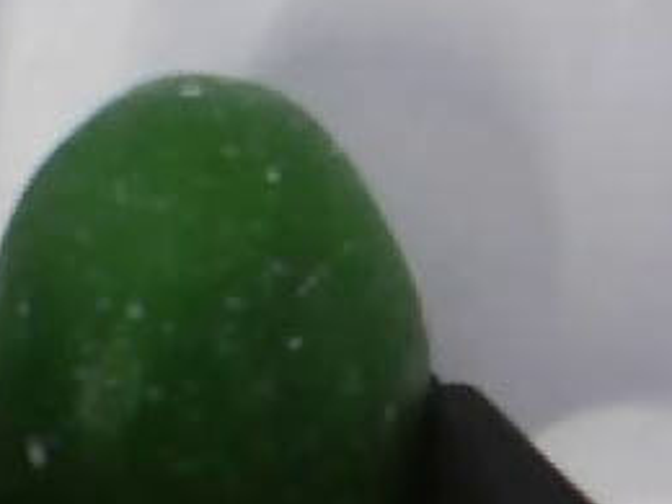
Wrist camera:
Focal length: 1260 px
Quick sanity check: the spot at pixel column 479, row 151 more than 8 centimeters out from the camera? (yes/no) Yes.
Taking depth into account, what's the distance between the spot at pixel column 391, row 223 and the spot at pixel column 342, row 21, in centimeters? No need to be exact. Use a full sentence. distance from the spot at pixel column 391, row 223 to the spot at pixel column 342, row 21 is roughly 2 centimeters
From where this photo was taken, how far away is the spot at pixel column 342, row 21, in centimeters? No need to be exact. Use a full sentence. Measured from the camera, the spot at pixel column 342, row 21 is 13 centimeters away.
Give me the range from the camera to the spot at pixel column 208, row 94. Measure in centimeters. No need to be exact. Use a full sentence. From the lens, the spot at pixel column 208, row 94 is about 10 centimeters away.
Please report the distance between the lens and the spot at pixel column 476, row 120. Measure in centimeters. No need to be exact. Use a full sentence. Along the camera's viewing axis, the spot at pixel column 476, row 120 is 13 centimeters out.
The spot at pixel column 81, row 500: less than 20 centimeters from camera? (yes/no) Yes.
